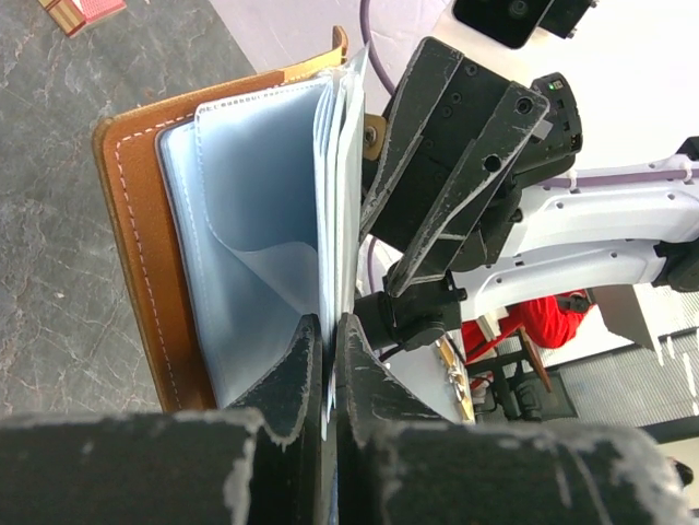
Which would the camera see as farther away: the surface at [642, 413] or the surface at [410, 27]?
The surface at [642, 413]

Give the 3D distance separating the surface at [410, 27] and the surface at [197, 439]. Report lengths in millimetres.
681 mm

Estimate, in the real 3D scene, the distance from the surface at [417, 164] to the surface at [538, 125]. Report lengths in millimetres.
64 mm

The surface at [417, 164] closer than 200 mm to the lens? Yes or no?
No

